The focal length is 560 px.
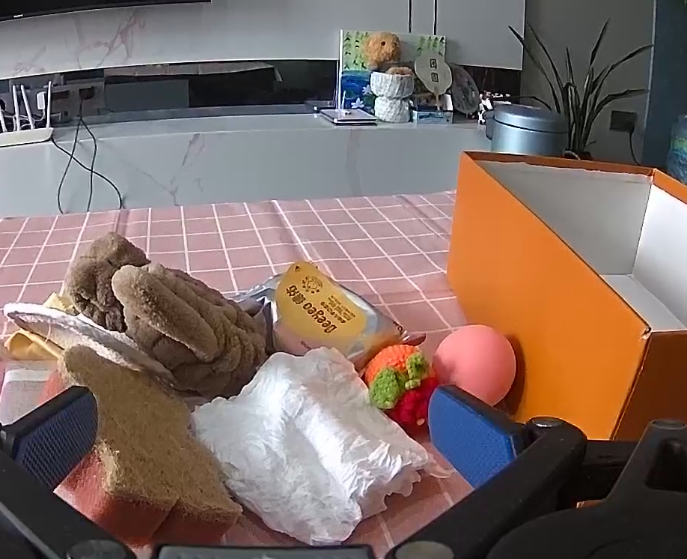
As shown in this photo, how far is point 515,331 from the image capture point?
348 mm

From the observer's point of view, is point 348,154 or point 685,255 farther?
point 348,154

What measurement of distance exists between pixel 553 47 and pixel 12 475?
2323 mm

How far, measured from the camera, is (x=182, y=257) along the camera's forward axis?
528 mm

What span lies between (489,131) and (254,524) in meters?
1.658

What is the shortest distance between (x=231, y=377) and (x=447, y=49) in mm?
1853

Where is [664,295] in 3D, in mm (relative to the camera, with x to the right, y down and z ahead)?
(310, 18, 474)

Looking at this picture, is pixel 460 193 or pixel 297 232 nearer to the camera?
pixel 460 193

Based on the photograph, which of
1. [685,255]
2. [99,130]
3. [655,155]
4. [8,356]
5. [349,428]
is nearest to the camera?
[349,428]

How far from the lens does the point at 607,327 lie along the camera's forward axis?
236 mm

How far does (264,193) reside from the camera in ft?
5.486

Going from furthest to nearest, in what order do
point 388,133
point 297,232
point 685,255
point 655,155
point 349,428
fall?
point 655,155 → point 388,133 → point 297,232 → point 685,255 → point 349,428

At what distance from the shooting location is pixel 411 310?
0.457 m

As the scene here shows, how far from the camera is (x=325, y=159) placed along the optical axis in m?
1.680

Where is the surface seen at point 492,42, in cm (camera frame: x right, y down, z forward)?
(57.9, -87.1, 191.6)

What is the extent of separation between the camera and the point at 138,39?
5.215 feet

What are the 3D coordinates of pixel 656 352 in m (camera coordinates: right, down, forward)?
(0.133, 0.031, 0.208)

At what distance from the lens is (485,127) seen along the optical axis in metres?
1.816

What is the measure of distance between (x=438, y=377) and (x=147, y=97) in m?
1.653

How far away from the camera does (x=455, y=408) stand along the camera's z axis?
0.130 meters

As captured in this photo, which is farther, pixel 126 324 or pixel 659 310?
pixel 659 310

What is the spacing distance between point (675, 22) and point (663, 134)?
1.759 ft

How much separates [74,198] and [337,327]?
140.1 centimetres
